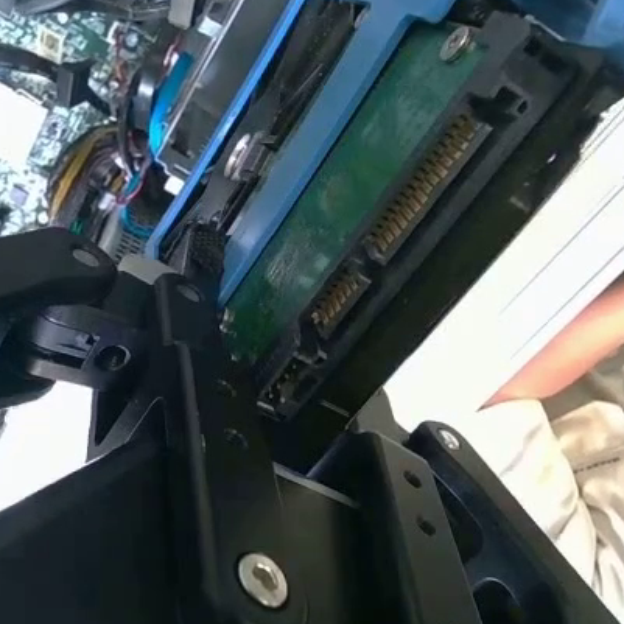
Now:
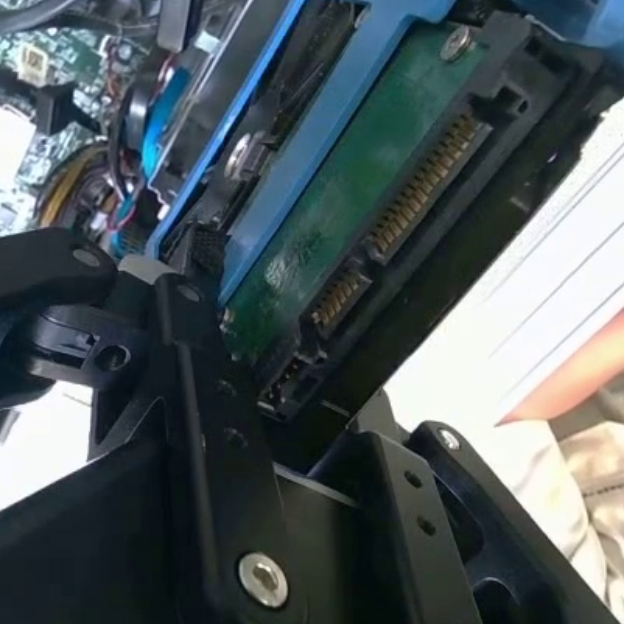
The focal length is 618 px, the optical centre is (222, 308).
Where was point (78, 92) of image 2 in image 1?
[91, 73]
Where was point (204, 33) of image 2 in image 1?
[207, 19]
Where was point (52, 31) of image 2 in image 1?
[63, 20]
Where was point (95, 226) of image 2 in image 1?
[103, 206]
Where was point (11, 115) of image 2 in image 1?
[24, 100]
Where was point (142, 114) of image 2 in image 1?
[149, 95]
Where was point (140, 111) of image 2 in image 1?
[148, 91]
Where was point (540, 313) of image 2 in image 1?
[529, 291]
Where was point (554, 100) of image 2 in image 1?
on the gripper
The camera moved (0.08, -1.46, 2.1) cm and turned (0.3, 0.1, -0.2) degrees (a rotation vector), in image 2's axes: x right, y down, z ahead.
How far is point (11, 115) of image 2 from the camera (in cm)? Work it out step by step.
Match in image 1: (24, 100)
Lens distortion: small
With the camera's turn undone = (24, 100) rotated by (-0.3, -0.1, 0.2) degrees = (24, 103)
Shift in x = 24 - 11 = 13 px
Pixels from centre = 24 - 222 = -198 px
Depth = (focal length × move right - pixels from centre × move ahead) / shift = (618 × 0.08 - (-198) × 2.1) / 13 = (49.44 - (-415.8)) / 13 = 465.24 / 13 = 35.8 cm
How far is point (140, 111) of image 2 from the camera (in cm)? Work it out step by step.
Match in image 1: (148, 91)
Lens distortion: small
With the camera's turn undone = (148, 91) rotated by (-0.3, -0.1, 0.2) degrees = (148, 94)
Shift in y = 94 - 111 = -17 px
Pixels from centre = 94 - 308 = -214 px
Depth = (focal length × move down - pixels from centre × move ahead) / shift = (618 × (-1.46) - (-214) × 2.1) / (-17) = (-902.28 - (-449.4)) / (-17) = -452.88 / (-17) = 26.6 cm
